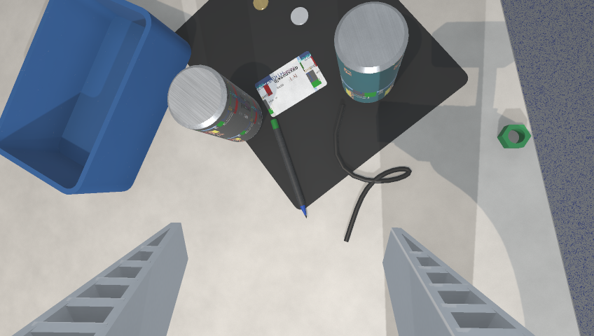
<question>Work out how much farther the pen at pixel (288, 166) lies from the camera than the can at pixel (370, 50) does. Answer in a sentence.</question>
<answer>That's about 12.8 cm.</answer>
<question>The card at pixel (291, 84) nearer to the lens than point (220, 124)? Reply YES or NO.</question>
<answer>NO.</answer>
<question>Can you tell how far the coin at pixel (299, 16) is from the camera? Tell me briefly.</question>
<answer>Roughly 41.9 cm.</answer>
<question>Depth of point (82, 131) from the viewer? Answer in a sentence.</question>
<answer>It's about 48.2 cm away.</answer>
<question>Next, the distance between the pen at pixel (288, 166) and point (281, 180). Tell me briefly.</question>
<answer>2.3 cm</answer>
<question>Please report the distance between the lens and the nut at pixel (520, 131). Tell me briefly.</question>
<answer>About 35.6 cm.</answer>
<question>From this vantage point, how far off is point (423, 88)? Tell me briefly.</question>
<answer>Close to 38.6 cm.</answer>
